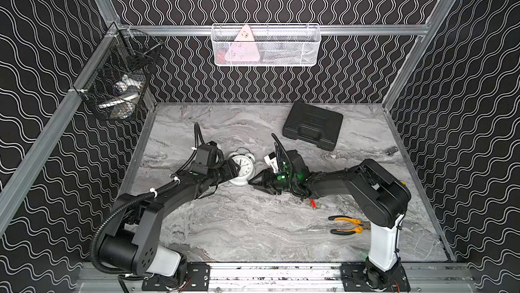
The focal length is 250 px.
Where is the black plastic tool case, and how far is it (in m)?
(305, 122), 1.084 m
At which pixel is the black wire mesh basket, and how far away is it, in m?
(113, 86), 0.857 m
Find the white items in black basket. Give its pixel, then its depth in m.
(127, 89), 0.880 m
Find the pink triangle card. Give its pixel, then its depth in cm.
(243, 48), 91.5 cm
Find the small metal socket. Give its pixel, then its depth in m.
(395, 148), 1.032 m
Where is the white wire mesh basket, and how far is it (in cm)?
(233, 44), 91.5 cm
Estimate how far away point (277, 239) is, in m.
0.839
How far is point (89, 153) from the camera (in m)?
0.807
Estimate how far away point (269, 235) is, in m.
0.845
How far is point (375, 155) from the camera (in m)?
1.041
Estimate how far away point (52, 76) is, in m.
0.657
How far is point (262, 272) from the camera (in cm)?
77.8
